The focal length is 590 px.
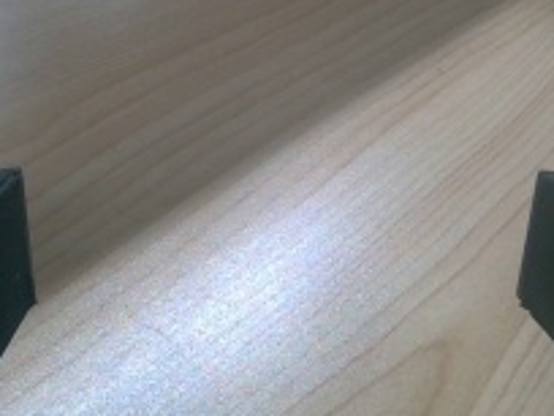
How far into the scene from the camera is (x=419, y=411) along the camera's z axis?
14.6cm

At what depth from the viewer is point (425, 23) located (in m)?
0.257

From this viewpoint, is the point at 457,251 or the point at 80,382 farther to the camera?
the point at 457,251

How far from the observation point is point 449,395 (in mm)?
150

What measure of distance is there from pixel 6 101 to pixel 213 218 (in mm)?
80

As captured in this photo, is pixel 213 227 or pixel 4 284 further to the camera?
pixel 213 227

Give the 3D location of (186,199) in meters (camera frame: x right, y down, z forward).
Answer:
(-0.027, -0.003, 0.172)

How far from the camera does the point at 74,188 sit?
0.166m

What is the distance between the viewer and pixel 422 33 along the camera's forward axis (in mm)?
252

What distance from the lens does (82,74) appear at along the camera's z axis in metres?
0.197

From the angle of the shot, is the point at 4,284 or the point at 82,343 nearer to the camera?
the point at 4,284

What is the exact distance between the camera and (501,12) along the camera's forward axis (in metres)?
0.276

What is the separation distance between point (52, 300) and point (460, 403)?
102 millimetres

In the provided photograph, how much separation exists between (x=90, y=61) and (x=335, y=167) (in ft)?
0.309

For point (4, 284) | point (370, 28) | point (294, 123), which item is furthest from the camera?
point (370, 28)

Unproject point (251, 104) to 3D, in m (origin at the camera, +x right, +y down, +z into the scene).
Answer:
(-0.009, -0.036, 0.203)

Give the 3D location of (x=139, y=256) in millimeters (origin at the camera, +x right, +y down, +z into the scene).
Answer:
(-37, 13, 157)

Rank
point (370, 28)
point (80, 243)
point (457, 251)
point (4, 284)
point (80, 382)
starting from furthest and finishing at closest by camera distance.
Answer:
point (370, 28) → point (457, 251) → point (80, 243) → point (80, 382) → point (4, 284)

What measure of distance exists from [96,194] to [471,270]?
0.361 ft

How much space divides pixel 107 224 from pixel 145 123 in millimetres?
42

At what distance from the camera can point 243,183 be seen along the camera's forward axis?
0.180m

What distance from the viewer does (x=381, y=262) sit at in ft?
0.563

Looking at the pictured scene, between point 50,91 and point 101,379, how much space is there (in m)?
0.102
